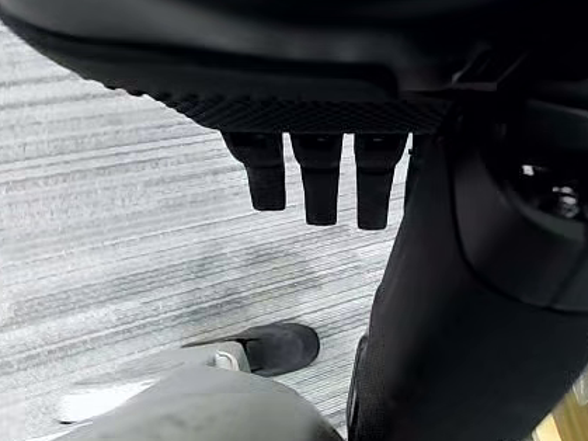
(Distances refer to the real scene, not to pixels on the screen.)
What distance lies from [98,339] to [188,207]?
0.616ft

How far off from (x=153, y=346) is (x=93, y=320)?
0.251 feet

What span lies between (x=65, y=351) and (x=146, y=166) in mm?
240

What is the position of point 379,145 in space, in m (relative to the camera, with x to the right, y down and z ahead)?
(0.026, -0.023, 0.126)

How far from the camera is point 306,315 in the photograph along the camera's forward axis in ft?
1.907

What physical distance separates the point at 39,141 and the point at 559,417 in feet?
2.428

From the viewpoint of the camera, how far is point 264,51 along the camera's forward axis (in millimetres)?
55

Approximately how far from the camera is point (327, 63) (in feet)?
0.182

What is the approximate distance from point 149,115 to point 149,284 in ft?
0.726

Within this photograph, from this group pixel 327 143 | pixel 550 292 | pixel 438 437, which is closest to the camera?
pixel 550 292

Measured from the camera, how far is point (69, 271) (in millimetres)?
566

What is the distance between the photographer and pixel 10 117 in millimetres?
580

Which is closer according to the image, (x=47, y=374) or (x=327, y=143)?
(x=327, y=143)

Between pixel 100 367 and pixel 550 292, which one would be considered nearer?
pixel 550 292

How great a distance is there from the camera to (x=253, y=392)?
0.121 metres

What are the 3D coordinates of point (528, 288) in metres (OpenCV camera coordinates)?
(0.028, 0.008, 0.047)

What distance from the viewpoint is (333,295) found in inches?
23.20

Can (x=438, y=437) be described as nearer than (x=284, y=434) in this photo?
Yes

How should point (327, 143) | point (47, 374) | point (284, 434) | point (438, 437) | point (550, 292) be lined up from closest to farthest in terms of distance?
point (550, 292), point (438, 437), point (284, 434), point (327, 143), point (47, 374)

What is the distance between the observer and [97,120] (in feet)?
1.939

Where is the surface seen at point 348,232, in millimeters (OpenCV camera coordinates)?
(79, 17, 606)

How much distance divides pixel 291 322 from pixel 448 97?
21.33 inches

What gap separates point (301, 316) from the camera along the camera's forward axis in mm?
580
